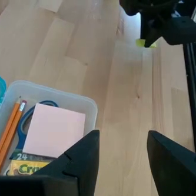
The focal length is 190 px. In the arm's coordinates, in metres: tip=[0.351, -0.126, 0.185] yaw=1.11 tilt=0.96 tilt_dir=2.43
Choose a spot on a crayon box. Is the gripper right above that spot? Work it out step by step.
Crayon box: at (25, 169)
Spot straight below the gripper: (68, 191)
Error right in the image ≈ -0.058 m
Error up in the image ≈ 0.015 m
Image right, in the arm's axes = (cos(yaw), sin(yaw)) = (cos(1.11), sin(1.11)) = (0.445, 0.896)
Image up, in the arm's axes = (-sin(yaw), cos(yaw)) = (-0.896, 0.445)
Move = error right * image right + error up * image up = -0.058 * (0.445, 0.896) + 0.015 * (-0.896, 0.445) = (-0.039, -0.045) m
Goal = tip + move = (0.351, -0.126) + (-0.039, -0.045) = (0.312, -0.171) m
Distance to move = sqrt((-0.039)^2 + (-0.045)^2) = 0.060 m
Lined up (within 0.02 m)? 0.060 >= 0.02, so no
